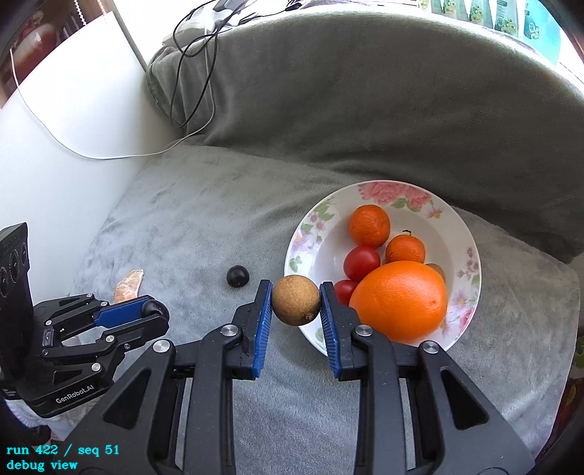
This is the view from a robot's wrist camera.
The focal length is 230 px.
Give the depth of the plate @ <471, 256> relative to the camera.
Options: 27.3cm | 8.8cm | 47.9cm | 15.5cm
15.5cm
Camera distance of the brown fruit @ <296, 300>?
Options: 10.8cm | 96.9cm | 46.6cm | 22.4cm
10.8cm
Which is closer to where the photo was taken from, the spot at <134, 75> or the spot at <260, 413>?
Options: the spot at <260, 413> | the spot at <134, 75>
the spot at <260, 413>
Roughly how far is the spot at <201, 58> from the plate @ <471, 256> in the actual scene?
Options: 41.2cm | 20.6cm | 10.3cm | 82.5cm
41.2cm
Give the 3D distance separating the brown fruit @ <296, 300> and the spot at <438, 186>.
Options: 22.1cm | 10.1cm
22.1cm
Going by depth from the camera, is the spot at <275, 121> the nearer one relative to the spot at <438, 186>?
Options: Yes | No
No
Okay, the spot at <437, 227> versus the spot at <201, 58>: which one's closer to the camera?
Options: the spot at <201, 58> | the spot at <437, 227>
the spot at <437, 227>
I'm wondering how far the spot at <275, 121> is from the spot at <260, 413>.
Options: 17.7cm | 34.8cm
34.8cm
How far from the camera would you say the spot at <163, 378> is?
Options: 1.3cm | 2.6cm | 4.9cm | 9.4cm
4.9cm
